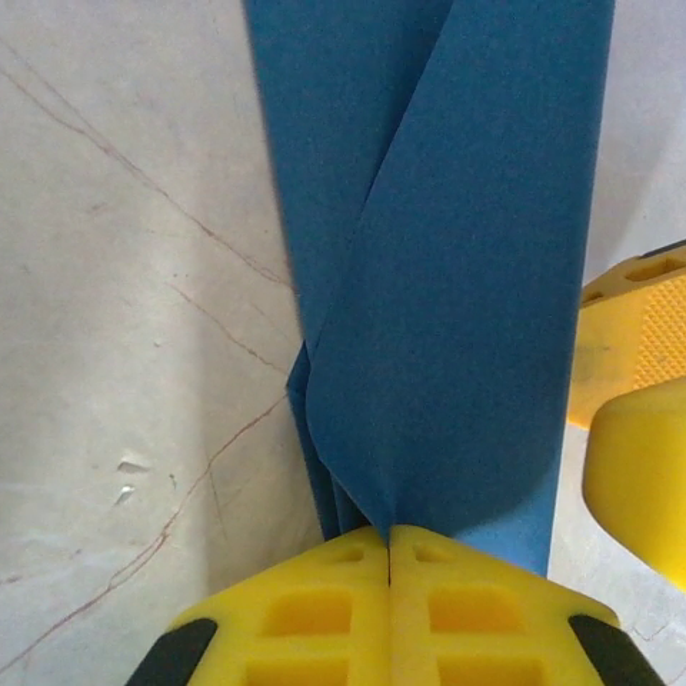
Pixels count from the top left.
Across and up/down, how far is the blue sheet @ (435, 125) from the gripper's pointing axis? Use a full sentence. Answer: The alignment correction needed for the blue sheet @ (435, 125) in the gripper's own frame is 0.7 centimeters to the right and 6.5 centimeters up.
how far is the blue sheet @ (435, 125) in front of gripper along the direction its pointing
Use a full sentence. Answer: The approach-axis offset between the TCP and the blue sheet @ (435, 125) is 2.6 centimeters.
